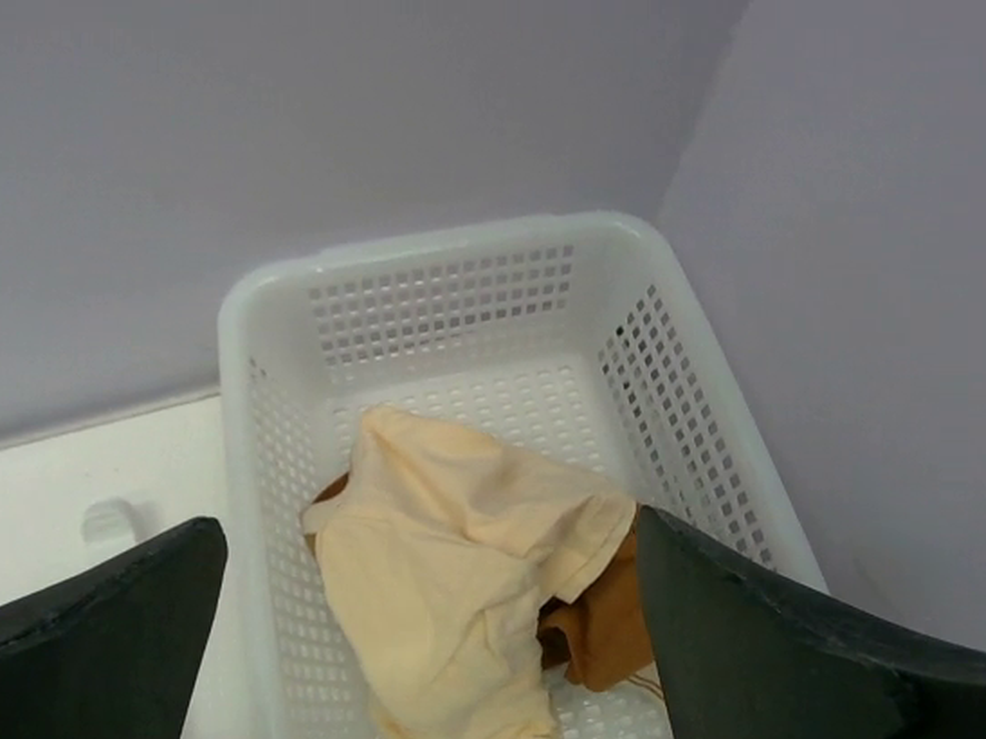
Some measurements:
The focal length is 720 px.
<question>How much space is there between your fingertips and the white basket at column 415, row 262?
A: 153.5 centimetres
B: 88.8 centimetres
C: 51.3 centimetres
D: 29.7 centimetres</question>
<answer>D</answer>
